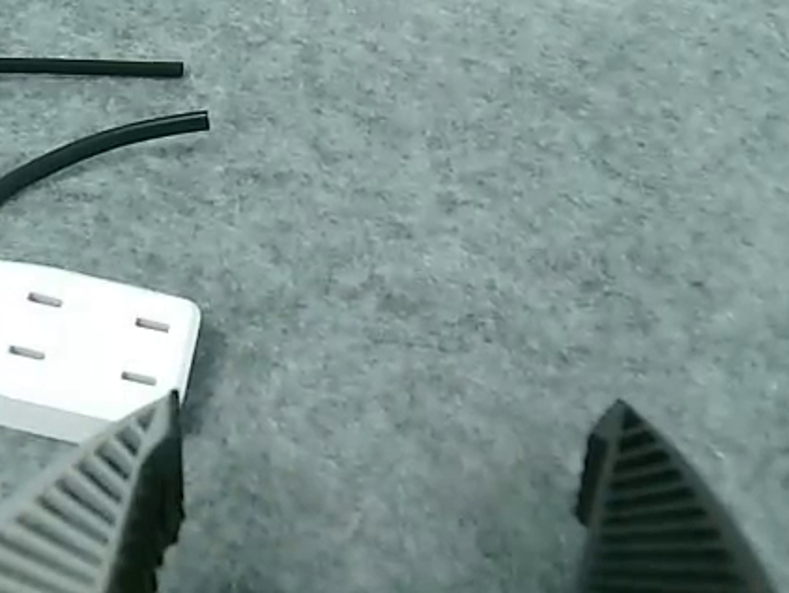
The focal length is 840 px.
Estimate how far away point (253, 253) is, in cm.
20.7
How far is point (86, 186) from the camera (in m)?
0.210
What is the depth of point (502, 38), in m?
0.273
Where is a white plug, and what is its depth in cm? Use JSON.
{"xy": [45, 352], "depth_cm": 16.2}
